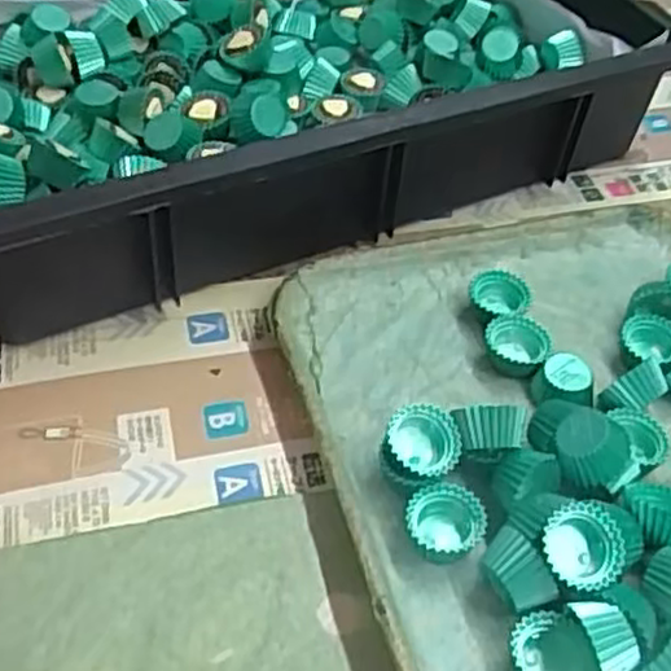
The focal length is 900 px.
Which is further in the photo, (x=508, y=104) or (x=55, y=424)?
(x=508, y=104)

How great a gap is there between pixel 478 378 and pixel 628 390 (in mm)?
74

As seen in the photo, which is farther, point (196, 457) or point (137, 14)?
point (137, 14)

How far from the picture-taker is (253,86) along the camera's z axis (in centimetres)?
54.1

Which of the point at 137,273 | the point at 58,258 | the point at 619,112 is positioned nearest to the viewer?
the point at 58,258

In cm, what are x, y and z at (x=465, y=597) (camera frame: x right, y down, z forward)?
(5.3, 10.6, 36.8)

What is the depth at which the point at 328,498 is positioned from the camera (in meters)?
0.404

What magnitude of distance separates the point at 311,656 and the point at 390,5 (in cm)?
46.5

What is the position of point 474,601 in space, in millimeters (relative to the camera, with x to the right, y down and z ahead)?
(56, 107, 367)

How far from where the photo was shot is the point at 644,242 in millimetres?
518

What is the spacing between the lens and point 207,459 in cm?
41.2

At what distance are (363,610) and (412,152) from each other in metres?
0.229

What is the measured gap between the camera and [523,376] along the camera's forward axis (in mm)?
443

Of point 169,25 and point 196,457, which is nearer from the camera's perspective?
point 196,457

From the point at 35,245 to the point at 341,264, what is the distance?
0.520 feet

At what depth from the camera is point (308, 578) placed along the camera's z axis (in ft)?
1.234

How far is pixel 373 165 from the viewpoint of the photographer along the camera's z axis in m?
0.450

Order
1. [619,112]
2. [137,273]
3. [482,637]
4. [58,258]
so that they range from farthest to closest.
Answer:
[619,112] → [137,273] → [58,258] → [482,637]

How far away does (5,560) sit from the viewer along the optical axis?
0.374m

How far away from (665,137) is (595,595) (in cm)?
38.2

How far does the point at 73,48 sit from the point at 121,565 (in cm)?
34.7

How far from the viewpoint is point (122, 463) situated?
40.9 centimetres

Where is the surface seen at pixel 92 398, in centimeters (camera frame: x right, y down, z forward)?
(-11.4, 2.9, 43.4)
